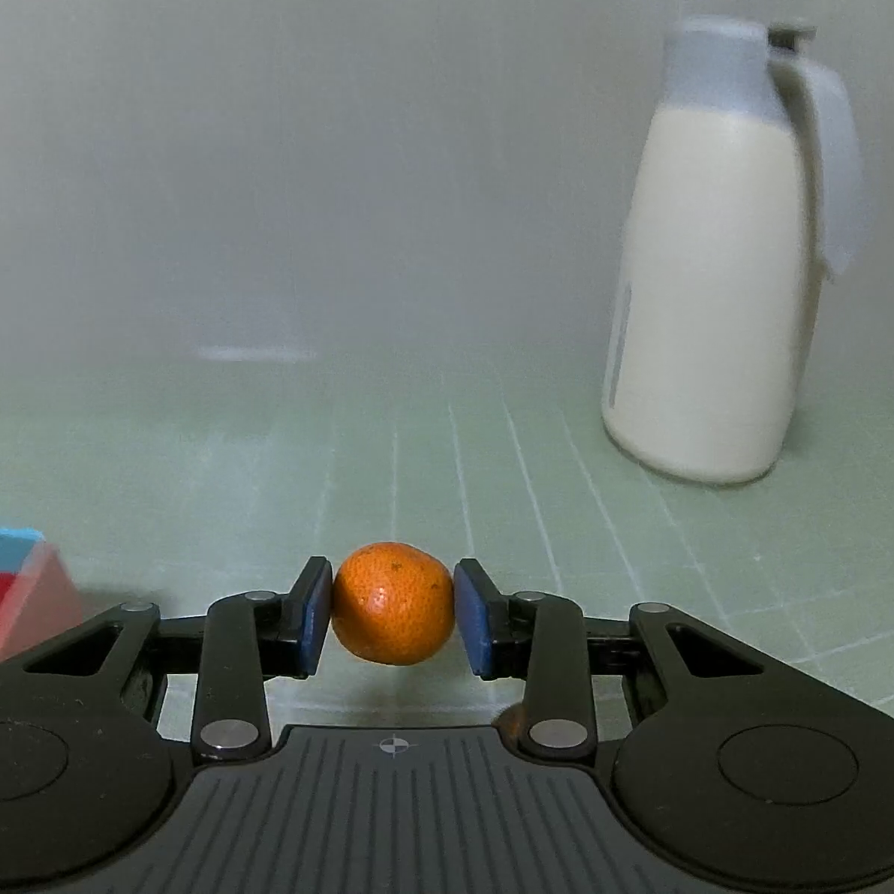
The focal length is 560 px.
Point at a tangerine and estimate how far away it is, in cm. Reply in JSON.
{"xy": [395, 615], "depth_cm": 13.8}
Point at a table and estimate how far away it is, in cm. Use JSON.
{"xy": [246, 488], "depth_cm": 30.1}
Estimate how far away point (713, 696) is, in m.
0.062
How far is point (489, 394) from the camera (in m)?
0.405
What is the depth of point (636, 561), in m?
0.245
